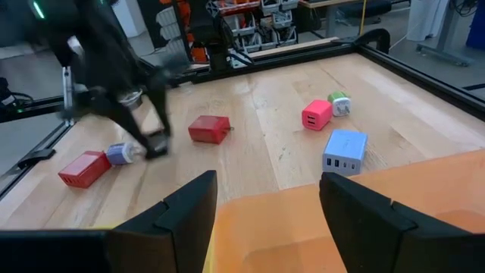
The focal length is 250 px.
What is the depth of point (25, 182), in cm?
40.0
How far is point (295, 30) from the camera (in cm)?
212.5
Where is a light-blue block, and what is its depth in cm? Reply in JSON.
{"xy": [344, 152], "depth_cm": 29.3}
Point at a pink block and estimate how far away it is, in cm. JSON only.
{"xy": [317, 112], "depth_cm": 36.8}
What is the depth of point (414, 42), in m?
2.926
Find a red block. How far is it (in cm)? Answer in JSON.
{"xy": [85, 170], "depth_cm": 35.7}
